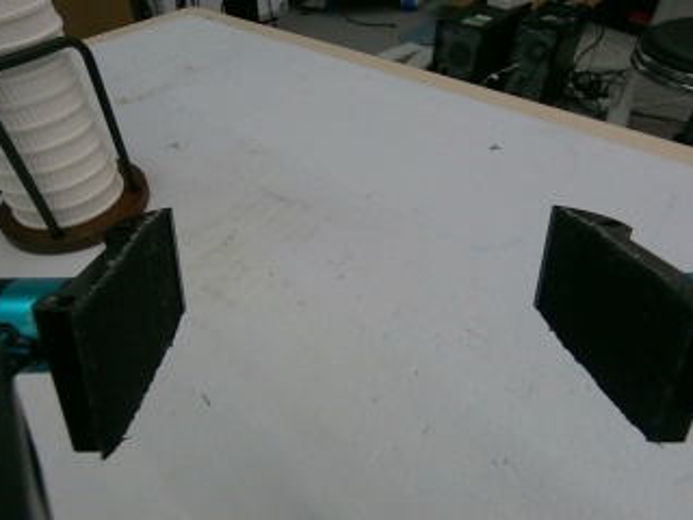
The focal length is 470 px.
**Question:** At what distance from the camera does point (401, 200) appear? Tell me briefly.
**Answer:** It's about 14.2 in away.

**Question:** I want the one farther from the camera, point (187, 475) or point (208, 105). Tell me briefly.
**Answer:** Point (208, 105) is more distant.

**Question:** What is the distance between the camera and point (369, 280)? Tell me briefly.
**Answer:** That's 11.8 in.

